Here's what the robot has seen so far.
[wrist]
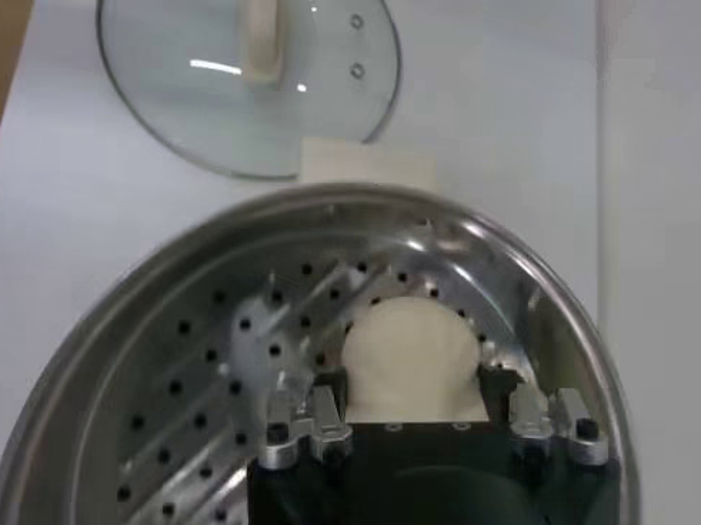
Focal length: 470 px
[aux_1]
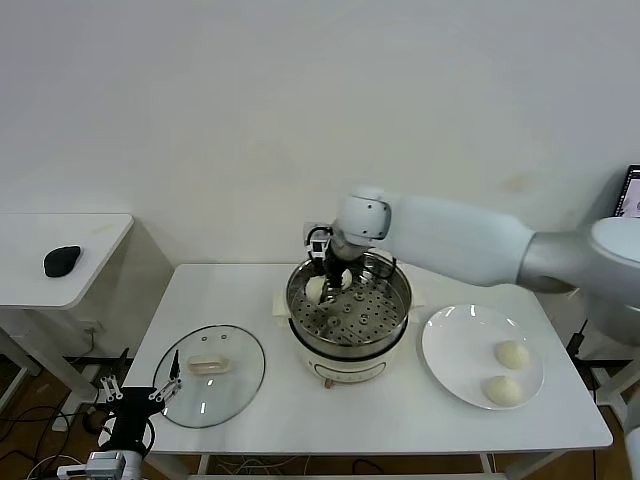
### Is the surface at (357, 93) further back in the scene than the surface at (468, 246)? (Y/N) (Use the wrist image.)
Y.

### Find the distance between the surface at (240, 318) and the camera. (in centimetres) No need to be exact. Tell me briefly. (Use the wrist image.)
Looks like 29 centimetres.

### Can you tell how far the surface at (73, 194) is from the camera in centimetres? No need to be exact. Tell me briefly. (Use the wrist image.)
I'd say 43 centimetres.

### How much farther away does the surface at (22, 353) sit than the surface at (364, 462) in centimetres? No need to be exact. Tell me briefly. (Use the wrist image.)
by 25 centimetres

